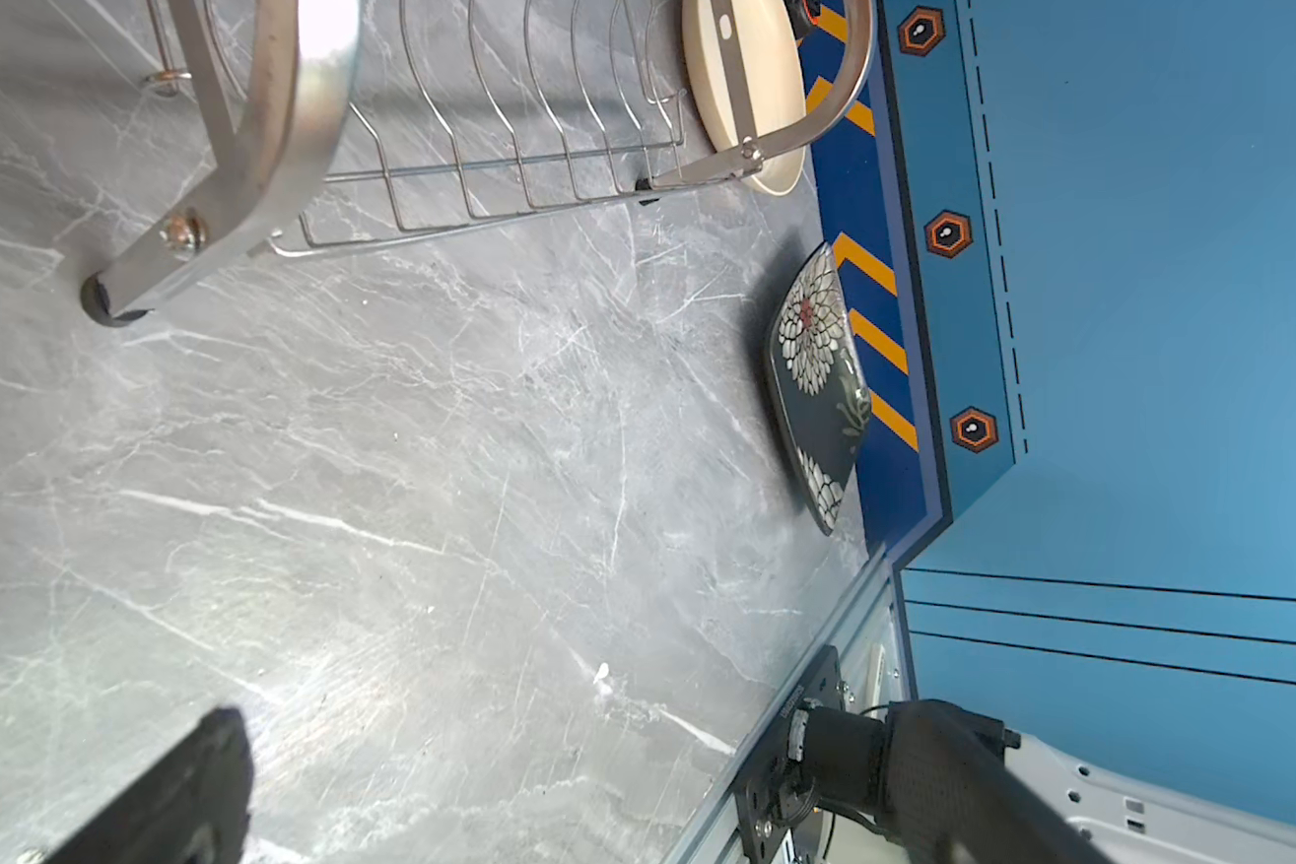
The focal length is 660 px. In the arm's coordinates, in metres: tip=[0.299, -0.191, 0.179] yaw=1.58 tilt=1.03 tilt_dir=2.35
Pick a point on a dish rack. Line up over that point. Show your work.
Dish rack: at (459, 69)
Going straight down, the gripper lands at: (142, 617)
Offset right in the image: about 0.110 m
Offset up in the image: about 0.221 m
Image right, in the arm's axes = (cos(yaw), sin(yaw)) = (cos(1.58), sin(1.58)) = (-0.009, 1.000)
Image up, in the arm's axes = (-sin(yaw), cos(yaw)) = (-1.000, -0.009)
Move = offset right * image right + offset up * image up = 0.110 * (-0.009, 1.000) + 0.221 * (-1.000, -0.009) = (-0.222, 0.108) m
New position = tip + move = (0.299, -0.191) + (-0.222, 0.108) = (0.077, -0.083) m
Distance to move = sqrt((-0.222)^2 + 0.108^2) = 0.247 m
Lined up before the move (within 0.02 m)? 0.247 >= 0.02, so no
